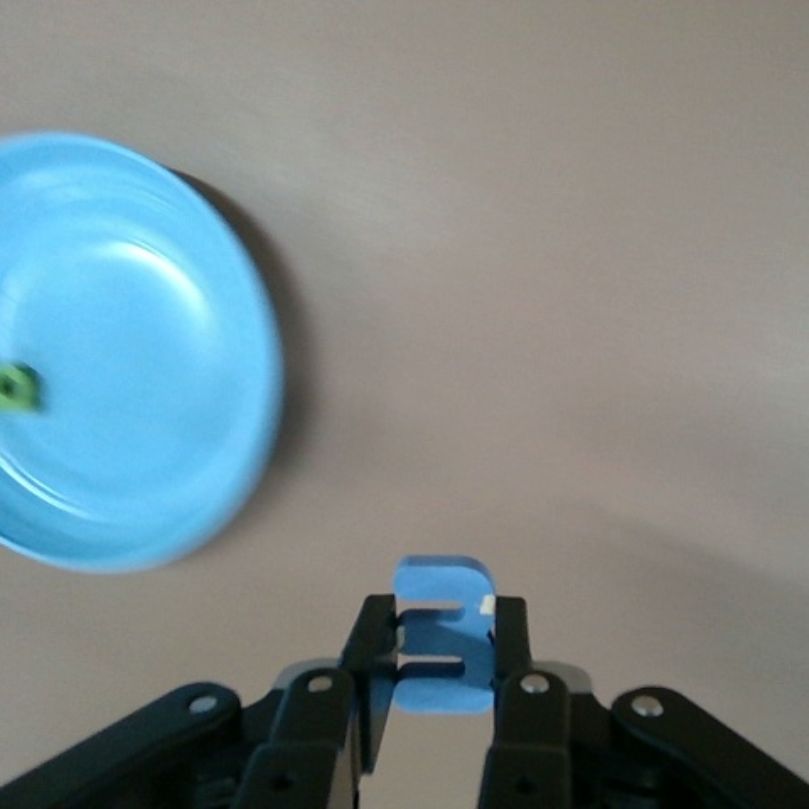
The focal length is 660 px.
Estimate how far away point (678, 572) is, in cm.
30.3
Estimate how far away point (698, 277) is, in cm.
28.4
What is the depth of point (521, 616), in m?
0.149
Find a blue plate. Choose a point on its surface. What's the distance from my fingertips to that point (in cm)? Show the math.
Where the fingertips would meet: at (443, 658), depth ≈ 16.4 cm
Blue plate: at (113, 388), depth ≈ 32.1 cm
Forward = object depth − fingertip depth = 32.1 − 16.4 = 15.7 cm
Right of the fingertips ≈ -17.3 cm
Down from the fingertips ≈ -7.4 cm
Distance = √(forward² + right² + down²) = √(15.7² + (-17.3)² + (-7.4)²) = 24.5 cm
